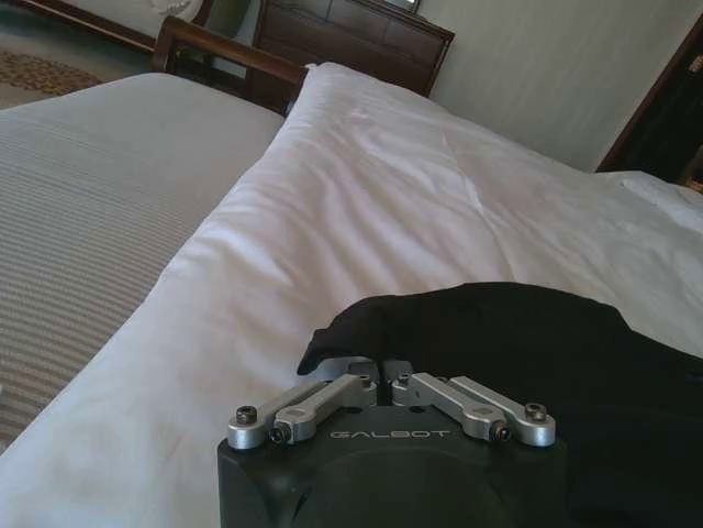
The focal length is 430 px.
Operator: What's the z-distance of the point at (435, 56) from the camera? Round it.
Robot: approx. 266cm
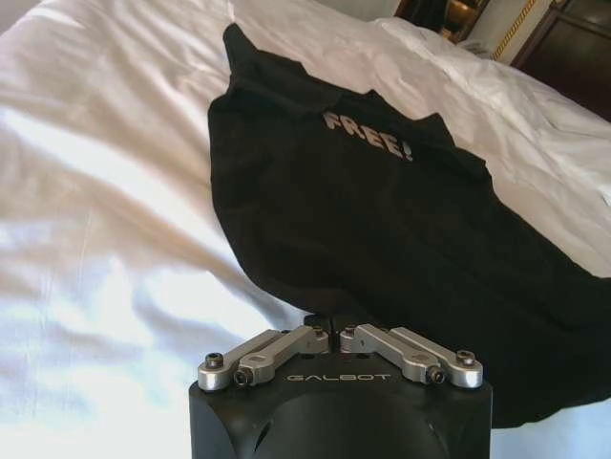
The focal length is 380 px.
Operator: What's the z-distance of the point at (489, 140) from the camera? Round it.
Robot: approx. 88cm
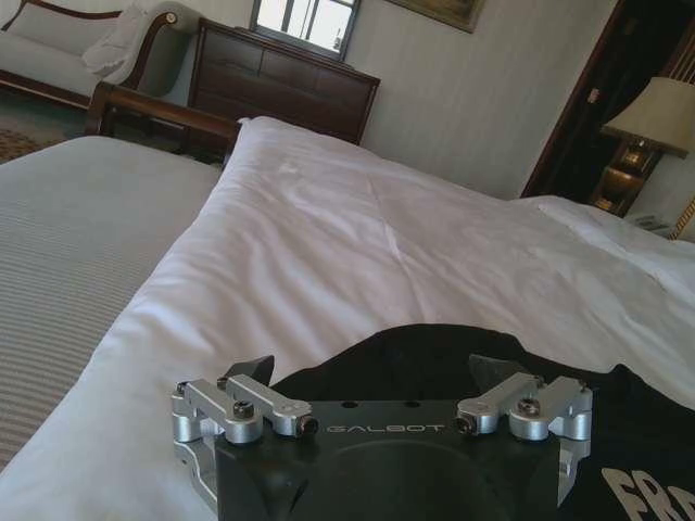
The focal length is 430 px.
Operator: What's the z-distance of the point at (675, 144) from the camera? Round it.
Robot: approx. 212cm
